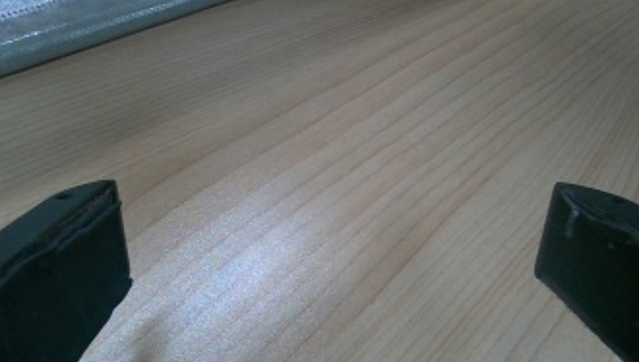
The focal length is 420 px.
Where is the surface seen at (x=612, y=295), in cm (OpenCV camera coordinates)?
(5.1, 2.0, 7.3)

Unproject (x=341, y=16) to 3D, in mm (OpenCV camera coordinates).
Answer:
(11, -85, 222)

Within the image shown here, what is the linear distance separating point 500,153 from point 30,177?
182 millimetres

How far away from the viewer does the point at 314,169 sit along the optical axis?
0.160 meters

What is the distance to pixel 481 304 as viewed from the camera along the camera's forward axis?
0.141 meters

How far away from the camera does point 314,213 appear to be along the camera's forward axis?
14.9 cm

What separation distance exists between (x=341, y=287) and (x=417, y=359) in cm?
3.1

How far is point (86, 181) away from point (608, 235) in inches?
5.68

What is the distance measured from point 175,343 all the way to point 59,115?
0.096 meters

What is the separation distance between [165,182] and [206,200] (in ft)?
0.051

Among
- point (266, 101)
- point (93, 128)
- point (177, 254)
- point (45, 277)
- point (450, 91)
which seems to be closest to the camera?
point (45, 277)

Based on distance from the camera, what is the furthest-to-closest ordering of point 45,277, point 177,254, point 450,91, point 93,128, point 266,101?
point 450,91, point 266,101, point 93,128, point 177,254, point 45,277

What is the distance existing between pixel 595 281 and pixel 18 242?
9.7 centimetres

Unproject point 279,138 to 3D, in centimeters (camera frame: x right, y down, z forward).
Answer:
(-1.6, -1.7, 16.6)

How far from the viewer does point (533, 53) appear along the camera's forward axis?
0.780ft

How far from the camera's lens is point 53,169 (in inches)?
5.45

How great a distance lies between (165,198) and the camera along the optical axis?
14.1cm

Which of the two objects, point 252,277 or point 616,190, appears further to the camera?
point 616,190

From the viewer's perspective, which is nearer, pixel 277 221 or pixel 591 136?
pixel 277 221

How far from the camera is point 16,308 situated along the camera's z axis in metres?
0.057

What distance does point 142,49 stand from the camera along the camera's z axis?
0.588 ft

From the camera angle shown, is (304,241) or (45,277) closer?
(45,277)

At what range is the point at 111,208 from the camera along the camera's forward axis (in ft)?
0.268
